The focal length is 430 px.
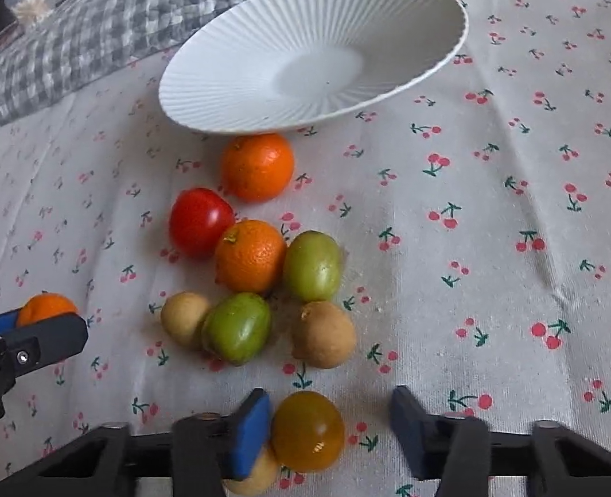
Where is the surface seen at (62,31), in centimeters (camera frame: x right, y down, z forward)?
(-30.4, -27.7, 42.2)

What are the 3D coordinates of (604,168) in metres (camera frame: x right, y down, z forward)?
(0.163, -0.049, 0.191)

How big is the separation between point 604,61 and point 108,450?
344 mm

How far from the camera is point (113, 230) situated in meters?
0.269

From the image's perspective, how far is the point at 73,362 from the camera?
222 millimetres

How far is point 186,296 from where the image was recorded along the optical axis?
0.644ft

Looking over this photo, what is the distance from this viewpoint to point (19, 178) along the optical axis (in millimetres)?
373

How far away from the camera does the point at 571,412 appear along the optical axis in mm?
137

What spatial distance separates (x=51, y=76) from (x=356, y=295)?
465mm

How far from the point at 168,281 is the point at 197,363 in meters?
0.057

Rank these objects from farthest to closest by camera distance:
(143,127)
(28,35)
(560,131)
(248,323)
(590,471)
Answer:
(28,35)
(143,127)
(560,131)
(248,323)
(590,471)

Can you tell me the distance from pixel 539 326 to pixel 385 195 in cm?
10.2

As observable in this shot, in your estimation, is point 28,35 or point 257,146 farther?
point 28,35

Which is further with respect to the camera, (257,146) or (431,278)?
(257,146)

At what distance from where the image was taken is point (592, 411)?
0.134 m

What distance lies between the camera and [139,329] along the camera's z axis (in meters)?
0.220

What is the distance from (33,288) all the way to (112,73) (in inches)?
10.22

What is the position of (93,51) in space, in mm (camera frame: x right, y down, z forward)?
(-240, -227, 407)

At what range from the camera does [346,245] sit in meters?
0.213

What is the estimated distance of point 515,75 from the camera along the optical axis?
0.820 ft

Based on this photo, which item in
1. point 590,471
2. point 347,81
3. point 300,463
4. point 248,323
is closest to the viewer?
point 590,471

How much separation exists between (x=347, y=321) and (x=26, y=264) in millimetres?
273

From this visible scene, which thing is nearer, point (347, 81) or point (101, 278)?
point (101, 278)
